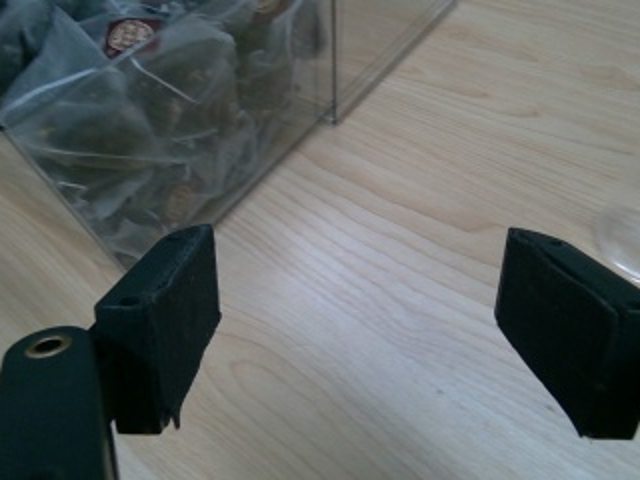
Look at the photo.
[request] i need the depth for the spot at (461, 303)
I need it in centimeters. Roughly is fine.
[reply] 19 centimeters
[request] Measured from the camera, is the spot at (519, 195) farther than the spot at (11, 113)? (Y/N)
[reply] Y
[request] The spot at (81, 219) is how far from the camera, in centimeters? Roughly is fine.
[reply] 15 centimeters
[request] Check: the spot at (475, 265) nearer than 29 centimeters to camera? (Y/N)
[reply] Y
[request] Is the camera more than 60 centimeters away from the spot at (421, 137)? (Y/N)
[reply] N
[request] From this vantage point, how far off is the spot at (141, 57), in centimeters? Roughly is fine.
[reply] 15 centimeters
